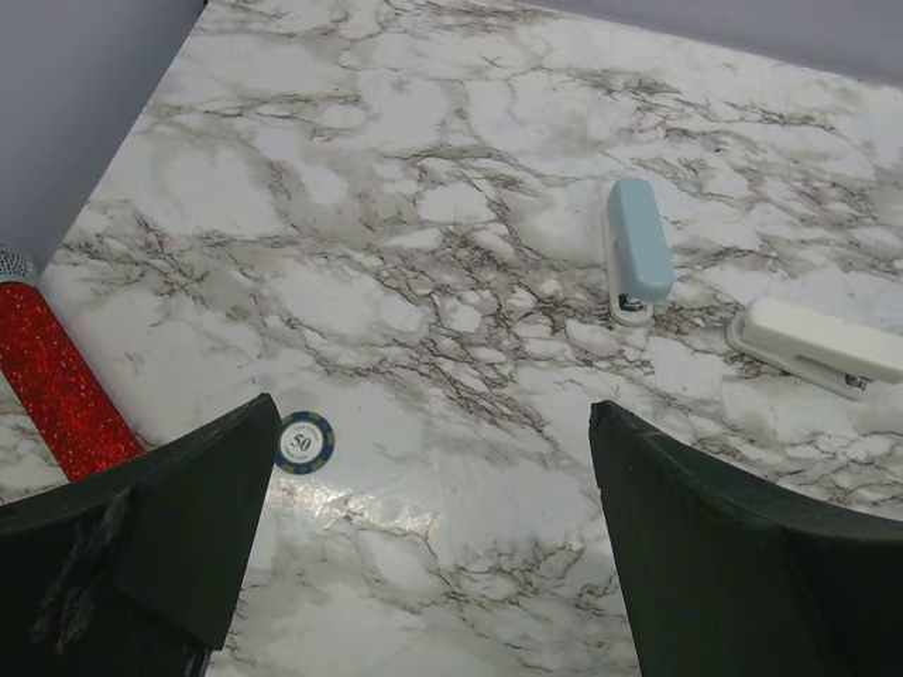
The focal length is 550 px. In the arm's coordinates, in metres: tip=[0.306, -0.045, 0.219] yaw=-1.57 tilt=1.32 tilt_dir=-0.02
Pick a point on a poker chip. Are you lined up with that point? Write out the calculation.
Poker chip: pixel (308, 436)
Where the gripper would land if lowered vertically: (414, 522)
Gap right in the picture ≈ -0.068 m
Gap up in the picture ≈ 0.052 m
Picture right, in the arm's axes = (cos(yaw), sin(yaw)) = (cos(-1.57), sin(-1.57)) = (0.001, -1.000)
Picture up, in the arm's axes = (-sin(yaw), cos(yaw)) = (1.000, 0.001)
Move = gap right × picture right + gap up × picture up = -0.068 × (0.001, -1.000) + 0.052 × (1.000, 0.001) = (0.052, 0.068) m
Goal = tip + move = (0.306, -0.045) + (0.052, 0.068) = (0.358, 0.023) m
Length of the move = √(0.052² + 0.068²) = 0.086 m
Lined up (within 0.02 m)? 0.086 ≥ 0.02, so no
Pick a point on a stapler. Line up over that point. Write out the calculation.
Stapler: pixel (828, 351)
Where the gripper would land if lowered vertically: (414, 522)
Gap right in the picture ≈ 0.262 m
Gap up in the picture ≈ 0.102 m
Picture right, in the arm's axes = (cos(yaw), sin(yaw)) = (cos(-1.57), sin(-1.57)) = (0.001, -1.000)
Picture up, in the arm's axes = (-sin(yaw), cos(yaw)) = (1.000, 0.001)
Move = gap right × picture right + gap up × picture up = 0.262 × (0.001, -1.000) + 0.102 × (1.000, 0.001) = (0.102, -0.262) m
Goal = tip + move = (0.306, -0.045) + (0.102, -0.262) = (0.408, -0.307) m
Length of the move = √(0.102² + (-0.262)²) = 0.281 m
Already lined up (within 0.02 m)? 0.281 ≥ 0.02, so no
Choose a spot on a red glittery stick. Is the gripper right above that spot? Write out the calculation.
Red glittery stick: pixel (76, 419)
Where the gripper would land if lowered vertically: (414, 522)
Gap right in the picture ≈ -0.193 m
Gap up in the picture ≈ 0.049 m
Picture right, in the arm's axes = (cos(yaw), sin(yaw)) = (cos(-1.57), sin(-1.57)) = (0.001, -1.000)
Picture up, in the arm's axes = (-sin(yaw), cos(yaw)) = (1.000, 0.001)
Move = gap right × picture right + gap up × picture up = -0.193 × (0.001, -1.000) + 0.049 × (1.000, 0.001) = (0.049, 0.193) m
Goal = tip + move = (0.306, -0.045) + (0.049, 0.193) = (0.355, 0.148) m
Length of the move = √(0.049² + 0.193²) = 0.199 m
Lined up (within 0.02 m)? 0.199 ≥ 0.02, so no
